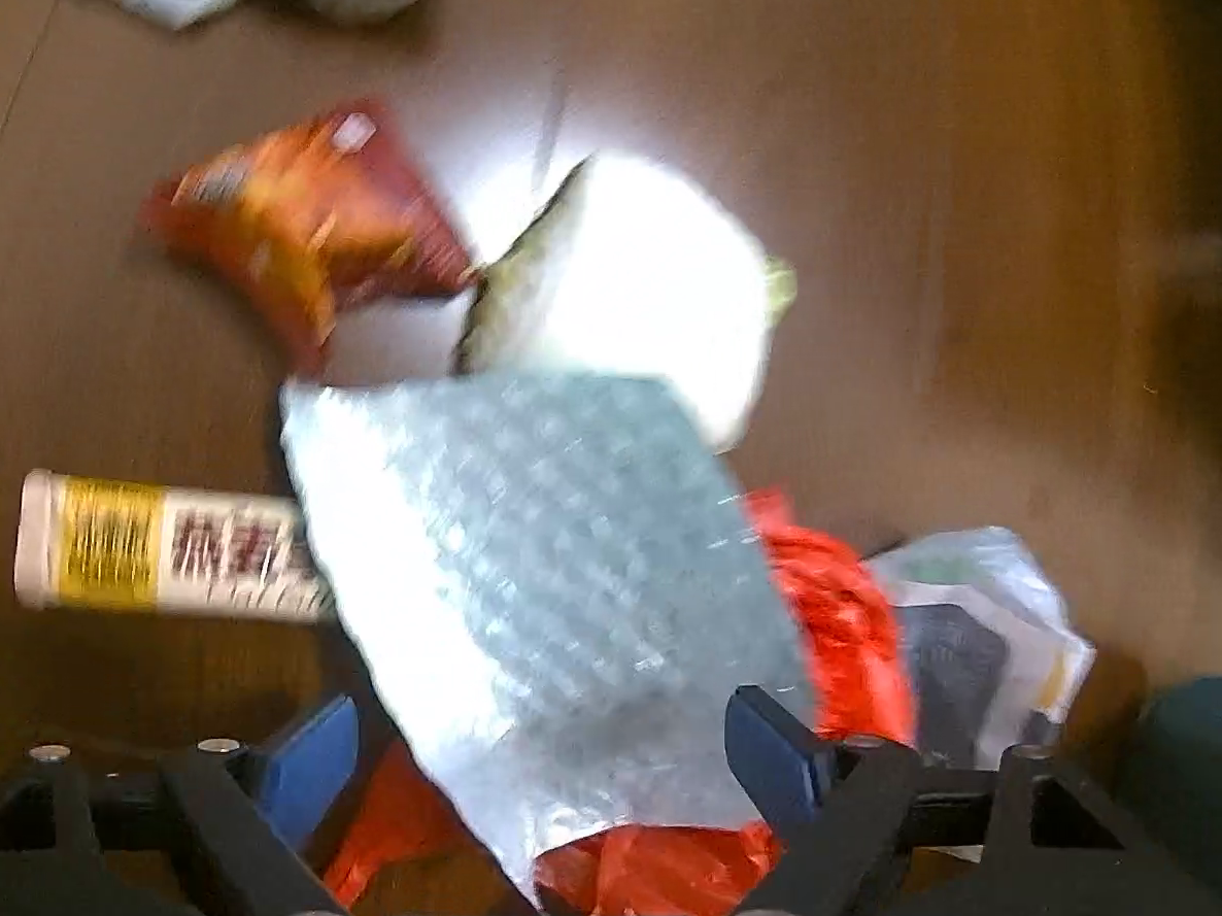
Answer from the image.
**Question:** Is the bubble wrap at pixel [541, 561] too wide for the jaws at an opening of 20 cm?
**Answer:** No.

**Question:** Which 3D move takes the crinkled red plastic bag at pixel [621, 872] to the bubble wrap at pixel [541, 561], stated as camera left/right, up/down and forward/back distances? Report lengths in cm. No need to be exact. Count right and up and forward as positive.
**Answer:** [-2, 8, -1]

